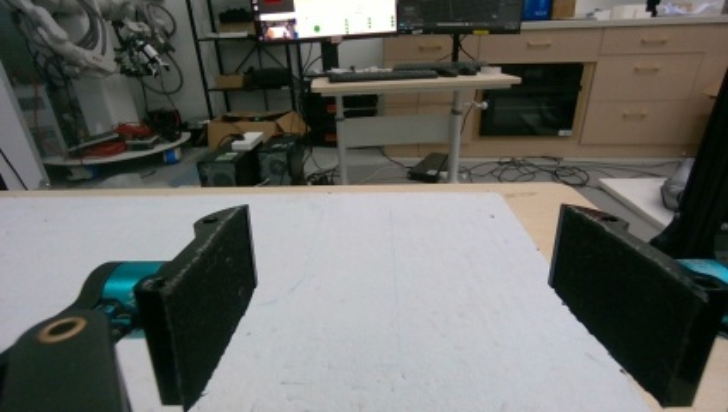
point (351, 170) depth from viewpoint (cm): 254
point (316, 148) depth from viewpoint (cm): 304
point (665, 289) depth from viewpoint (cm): 7
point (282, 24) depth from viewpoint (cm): 163
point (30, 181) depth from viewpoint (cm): 203
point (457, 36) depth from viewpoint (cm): 182
